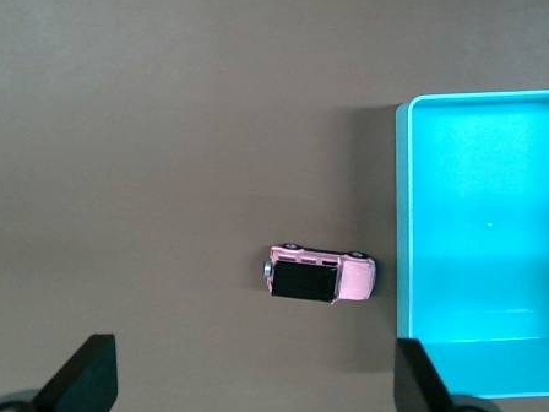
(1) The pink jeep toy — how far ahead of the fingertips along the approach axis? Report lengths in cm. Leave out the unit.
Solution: 35.6
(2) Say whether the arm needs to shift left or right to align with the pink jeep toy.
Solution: right
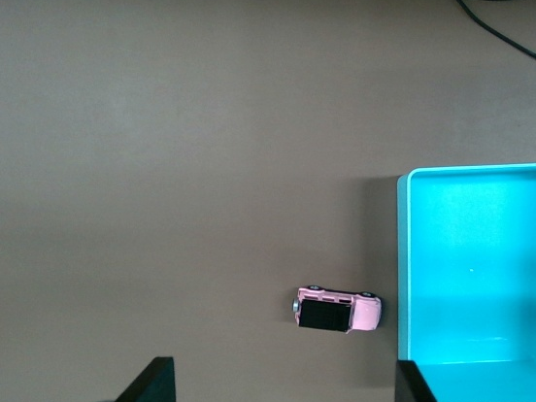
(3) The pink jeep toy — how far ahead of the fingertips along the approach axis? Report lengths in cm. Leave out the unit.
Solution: 35.7
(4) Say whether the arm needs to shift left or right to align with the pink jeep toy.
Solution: right
